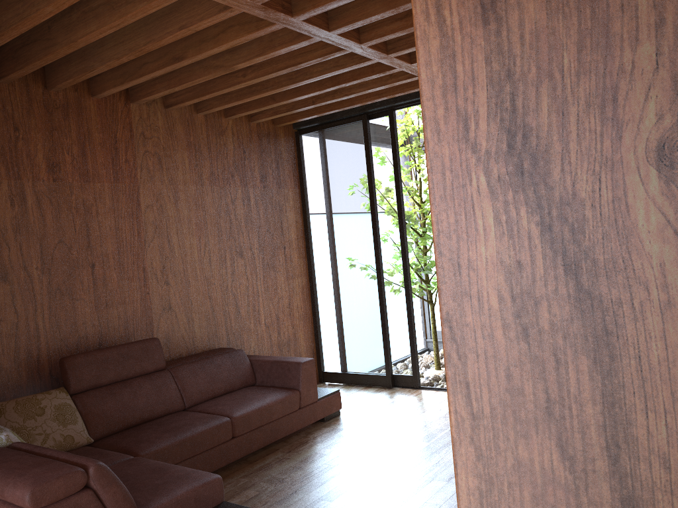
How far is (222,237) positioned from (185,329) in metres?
0.76

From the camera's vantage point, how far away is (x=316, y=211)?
520 centimetres

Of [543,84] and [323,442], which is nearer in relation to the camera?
[543,84]

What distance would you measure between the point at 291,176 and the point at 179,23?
2485 mm

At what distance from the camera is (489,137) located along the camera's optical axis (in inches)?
11.1

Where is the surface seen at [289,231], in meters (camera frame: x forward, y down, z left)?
(5.11, -0.22, 0.51)

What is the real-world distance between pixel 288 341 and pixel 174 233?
1.44 metres

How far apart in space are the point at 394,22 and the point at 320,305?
9.20 ft

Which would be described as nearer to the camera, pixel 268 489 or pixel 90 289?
pixel 268 489

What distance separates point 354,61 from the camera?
3.52 m

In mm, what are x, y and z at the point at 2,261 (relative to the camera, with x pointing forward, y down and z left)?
(3176, 23, 1870)

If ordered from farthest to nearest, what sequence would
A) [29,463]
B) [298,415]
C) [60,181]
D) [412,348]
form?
[412,348]
[298,415]
[60,181]
[29,463]

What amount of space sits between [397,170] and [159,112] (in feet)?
6.07

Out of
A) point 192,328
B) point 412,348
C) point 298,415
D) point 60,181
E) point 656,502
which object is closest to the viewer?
point 656,502

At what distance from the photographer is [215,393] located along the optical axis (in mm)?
3819

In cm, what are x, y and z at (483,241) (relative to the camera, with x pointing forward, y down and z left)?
(29, -1, -7)

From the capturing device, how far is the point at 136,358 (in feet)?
11.6

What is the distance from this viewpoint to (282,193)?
5.06m

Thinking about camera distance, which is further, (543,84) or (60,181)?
(60,181)

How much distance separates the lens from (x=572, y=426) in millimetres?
270

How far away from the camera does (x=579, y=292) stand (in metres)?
0.26

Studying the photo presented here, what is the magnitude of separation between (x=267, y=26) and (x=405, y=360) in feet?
9.68

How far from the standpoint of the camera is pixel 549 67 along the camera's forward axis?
0.87 feet
